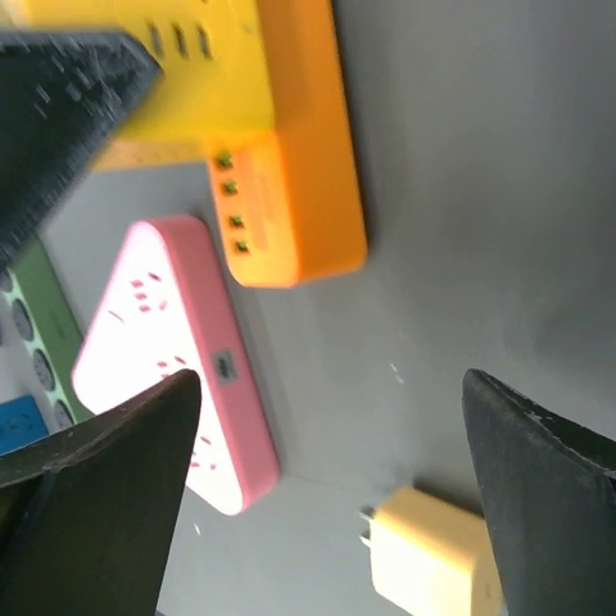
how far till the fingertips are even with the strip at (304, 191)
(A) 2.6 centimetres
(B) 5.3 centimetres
(B)
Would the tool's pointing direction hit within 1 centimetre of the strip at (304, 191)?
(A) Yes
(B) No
(B)
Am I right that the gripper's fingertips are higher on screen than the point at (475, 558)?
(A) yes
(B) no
(A)
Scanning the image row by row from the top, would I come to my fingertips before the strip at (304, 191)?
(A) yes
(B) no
(B)
